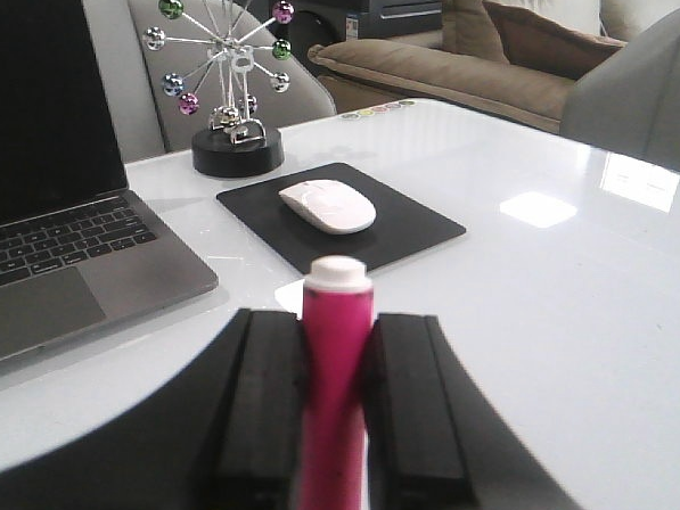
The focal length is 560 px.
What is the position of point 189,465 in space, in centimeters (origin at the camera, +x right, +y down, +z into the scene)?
(-1.8, 2.5, 6.8)

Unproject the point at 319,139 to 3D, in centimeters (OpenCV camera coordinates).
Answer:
(-2.8, -15.9, 75.9)

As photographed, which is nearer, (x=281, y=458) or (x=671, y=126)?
(x=281, y=458)

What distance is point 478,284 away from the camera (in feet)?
1.495

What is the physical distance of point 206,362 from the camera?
0.094 metres

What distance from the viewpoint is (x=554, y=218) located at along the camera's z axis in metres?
0.555

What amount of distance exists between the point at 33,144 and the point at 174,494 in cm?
55.8

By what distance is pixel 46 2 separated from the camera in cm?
50.0

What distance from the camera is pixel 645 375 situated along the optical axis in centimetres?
36.6

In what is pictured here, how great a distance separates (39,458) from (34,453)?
0.286 m

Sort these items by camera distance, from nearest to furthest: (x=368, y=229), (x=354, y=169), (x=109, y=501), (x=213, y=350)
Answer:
(x=109, y=501)
(x=213, y=350)
(x=368, y=229)
(x=354, y=169)

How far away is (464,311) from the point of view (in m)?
0.424

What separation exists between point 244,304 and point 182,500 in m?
0.371

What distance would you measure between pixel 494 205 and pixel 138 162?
42.7 cm

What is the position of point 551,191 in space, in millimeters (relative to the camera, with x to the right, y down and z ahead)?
(230, -69, 607)

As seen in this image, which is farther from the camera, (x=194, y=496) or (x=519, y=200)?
(x=519, y=200)

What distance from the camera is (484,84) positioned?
135.0 cm

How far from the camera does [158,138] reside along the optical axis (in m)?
0.890

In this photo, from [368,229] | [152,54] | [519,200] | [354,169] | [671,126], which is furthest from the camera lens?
[152,54]

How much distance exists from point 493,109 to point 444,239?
907 millimetres

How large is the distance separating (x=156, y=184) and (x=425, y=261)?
0.322 metres

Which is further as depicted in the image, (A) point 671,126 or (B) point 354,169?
(A) point 671,126

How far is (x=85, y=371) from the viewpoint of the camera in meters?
0.367
